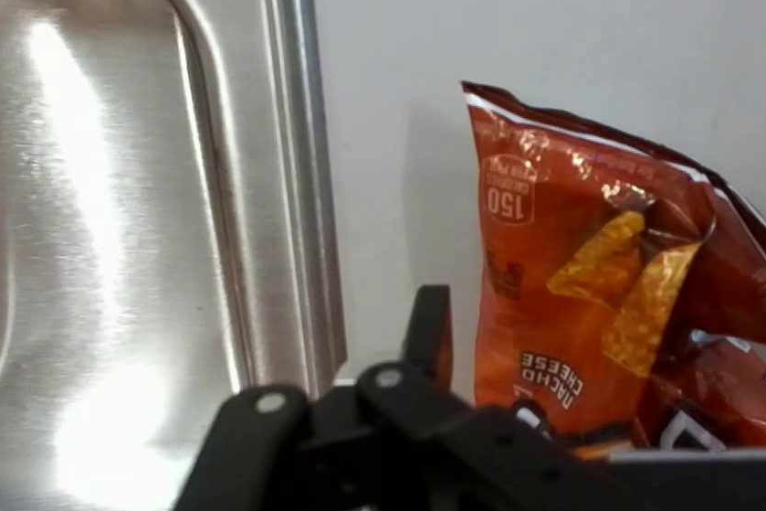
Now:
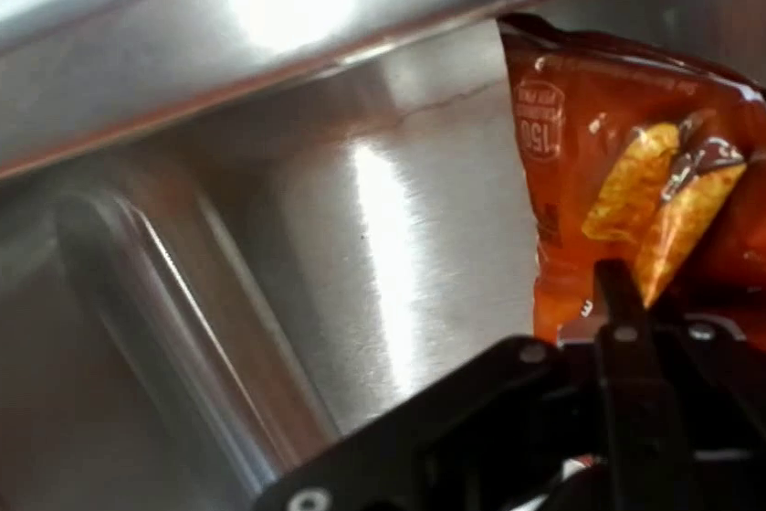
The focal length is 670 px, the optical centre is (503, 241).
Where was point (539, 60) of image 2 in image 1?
moved
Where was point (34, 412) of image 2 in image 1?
out of view
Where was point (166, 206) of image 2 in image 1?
out of view
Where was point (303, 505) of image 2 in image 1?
on the gripper
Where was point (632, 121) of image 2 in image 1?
moved
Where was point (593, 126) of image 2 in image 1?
moved
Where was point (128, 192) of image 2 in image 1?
out of view
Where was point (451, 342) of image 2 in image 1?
out of view
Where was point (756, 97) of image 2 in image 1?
moved
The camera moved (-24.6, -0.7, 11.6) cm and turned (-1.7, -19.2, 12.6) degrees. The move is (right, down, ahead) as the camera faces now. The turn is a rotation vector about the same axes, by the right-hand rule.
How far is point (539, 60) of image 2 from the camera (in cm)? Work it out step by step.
Match in image 1: it moved, so can't triangulate
Depth ≈ 15.6 cm
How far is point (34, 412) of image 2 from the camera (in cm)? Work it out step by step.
Match in image 1: out of view, so can't triangulate
Depth ≈ 23.1 cm
